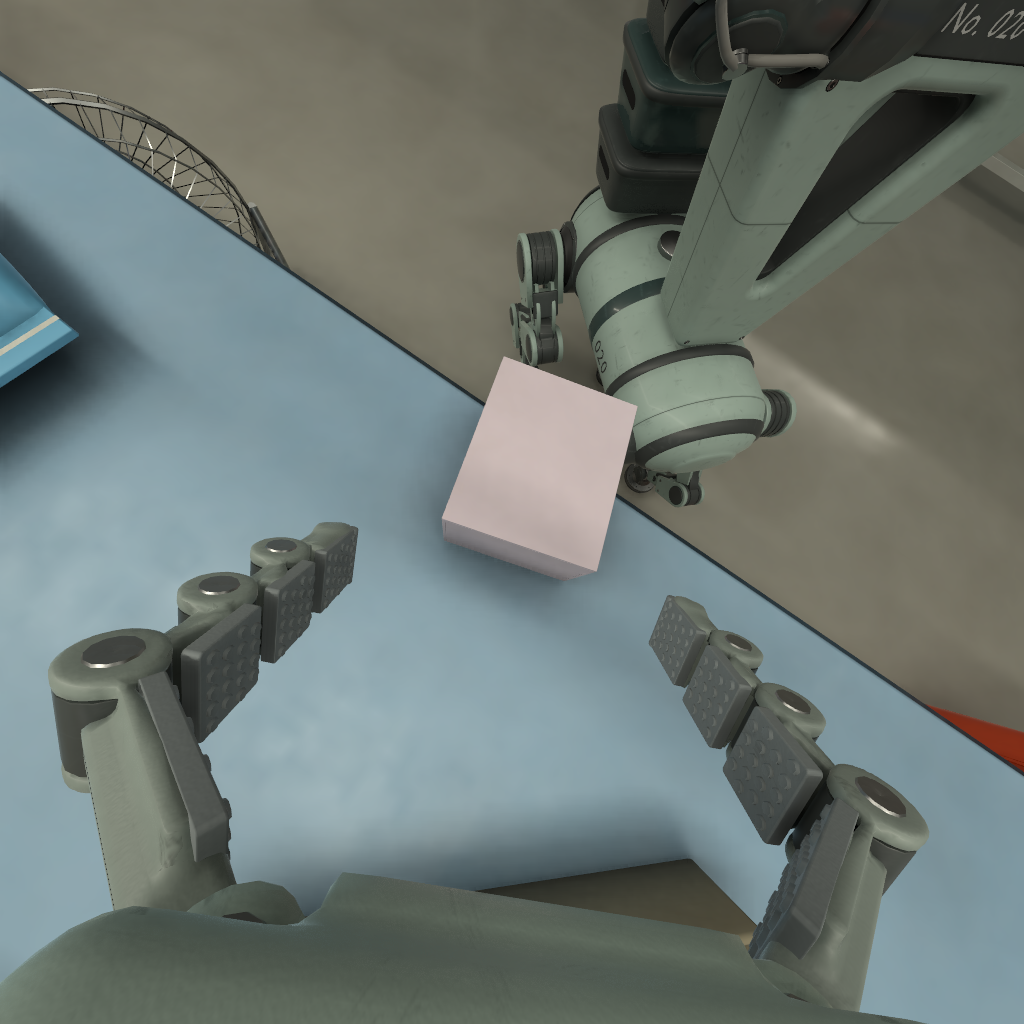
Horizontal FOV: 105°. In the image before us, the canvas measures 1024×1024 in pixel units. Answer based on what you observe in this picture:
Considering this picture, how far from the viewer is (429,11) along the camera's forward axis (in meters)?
1.54

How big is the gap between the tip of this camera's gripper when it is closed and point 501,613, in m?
0.12

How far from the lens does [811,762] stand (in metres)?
0.08

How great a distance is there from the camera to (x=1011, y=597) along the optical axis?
1.25 m

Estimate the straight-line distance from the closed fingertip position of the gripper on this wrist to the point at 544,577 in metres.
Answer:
0.13

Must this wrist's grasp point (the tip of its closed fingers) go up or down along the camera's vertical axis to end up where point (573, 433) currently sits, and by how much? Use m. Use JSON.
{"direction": "up", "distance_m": 0.076}

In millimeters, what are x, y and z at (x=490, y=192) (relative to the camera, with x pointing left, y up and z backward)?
(75, 1107, -1348)

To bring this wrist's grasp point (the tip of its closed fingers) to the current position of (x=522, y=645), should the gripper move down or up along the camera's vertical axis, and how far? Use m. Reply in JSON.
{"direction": "down", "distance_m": 0.061}

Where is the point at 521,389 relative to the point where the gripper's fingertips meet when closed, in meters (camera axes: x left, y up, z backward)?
(-0.006, 0.103, -0.089)

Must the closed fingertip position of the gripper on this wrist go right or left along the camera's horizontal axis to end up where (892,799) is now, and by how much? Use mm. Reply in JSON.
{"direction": "right", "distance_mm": 74}

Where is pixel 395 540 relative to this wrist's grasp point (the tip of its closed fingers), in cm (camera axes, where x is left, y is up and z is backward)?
(7.9, 0.9, -11.9)

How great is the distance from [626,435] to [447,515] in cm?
12.0

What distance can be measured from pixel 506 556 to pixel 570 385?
0.380 feet

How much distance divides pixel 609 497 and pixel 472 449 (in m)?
0.08

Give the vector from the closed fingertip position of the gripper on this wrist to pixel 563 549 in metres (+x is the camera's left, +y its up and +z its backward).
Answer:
(-0.029, 0.008, -0.068)

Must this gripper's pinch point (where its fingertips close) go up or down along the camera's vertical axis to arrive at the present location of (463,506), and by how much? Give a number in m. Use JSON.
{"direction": "up", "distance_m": 0.031}

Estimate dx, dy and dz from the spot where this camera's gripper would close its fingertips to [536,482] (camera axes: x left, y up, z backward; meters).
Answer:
(-0.015, 0.045, -0.076)

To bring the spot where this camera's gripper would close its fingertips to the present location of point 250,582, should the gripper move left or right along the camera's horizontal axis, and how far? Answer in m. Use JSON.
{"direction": "left", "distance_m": 0.062}

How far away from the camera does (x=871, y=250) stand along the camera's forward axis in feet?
5.17

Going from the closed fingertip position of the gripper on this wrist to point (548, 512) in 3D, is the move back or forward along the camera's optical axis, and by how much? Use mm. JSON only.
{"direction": "forward", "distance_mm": 72}
